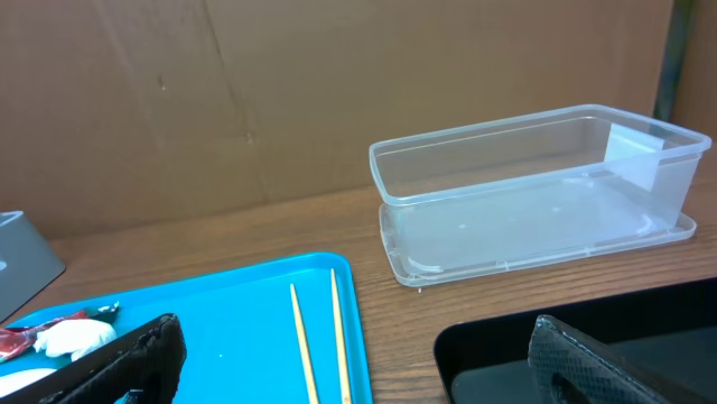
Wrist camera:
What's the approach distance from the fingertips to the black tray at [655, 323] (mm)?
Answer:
approximately 141mm
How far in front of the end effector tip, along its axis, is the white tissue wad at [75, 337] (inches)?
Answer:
approximately 7.4in
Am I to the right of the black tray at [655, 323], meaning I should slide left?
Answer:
no
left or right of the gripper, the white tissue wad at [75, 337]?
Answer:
left
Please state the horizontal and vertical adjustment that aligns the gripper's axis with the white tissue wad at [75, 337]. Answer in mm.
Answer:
left: 273mm, down: 195mm
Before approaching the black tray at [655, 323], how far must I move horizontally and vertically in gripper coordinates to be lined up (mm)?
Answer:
right: 229mm, down: 129mm
